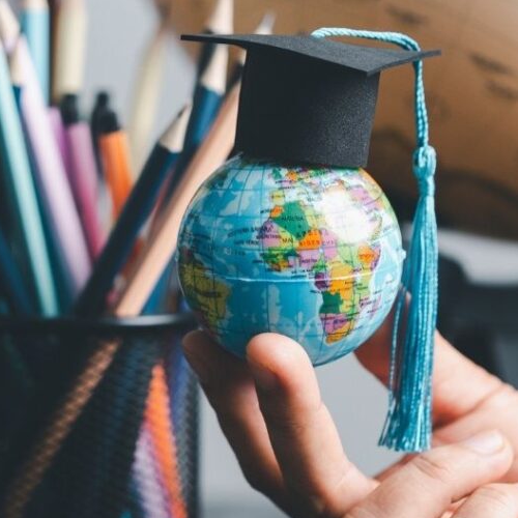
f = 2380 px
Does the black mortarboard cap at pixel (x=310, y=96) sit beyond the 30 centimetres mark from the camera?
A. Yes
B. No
A
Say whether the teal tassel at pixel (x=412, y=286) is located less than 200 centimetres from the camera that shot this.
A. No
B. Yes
B
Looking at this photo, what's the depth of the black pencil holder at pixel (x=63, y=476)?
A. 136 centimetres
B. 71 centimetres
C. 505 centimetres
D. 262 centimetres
B
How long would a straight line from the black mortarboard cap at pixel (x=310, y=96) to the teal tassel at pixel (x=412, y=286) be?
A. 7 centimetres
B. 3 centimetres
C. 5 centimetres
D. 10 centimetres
A
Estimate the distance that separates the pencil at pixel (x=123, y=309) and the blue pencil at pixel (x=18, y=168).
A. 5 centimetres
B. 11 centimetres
A
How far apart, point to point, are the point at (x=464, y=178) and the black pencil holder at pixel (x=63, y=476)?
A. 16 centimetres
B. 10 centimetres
A
